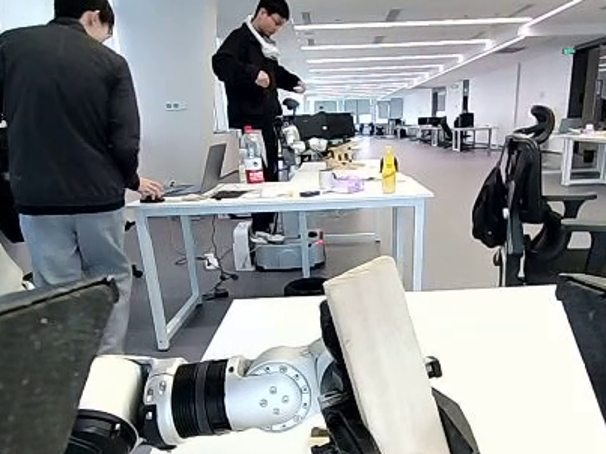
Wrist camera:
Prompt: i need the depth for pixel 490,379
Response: 58 centimeters

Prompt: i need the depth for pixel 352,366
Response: 23 centimeters

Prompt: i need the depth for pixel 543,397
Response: 53 centimeters

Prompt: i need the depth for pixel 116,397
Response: 32 centimeters

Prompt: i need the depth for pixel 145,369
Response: 36 centimeters

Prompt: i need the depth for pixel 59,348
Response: 8 centimeters

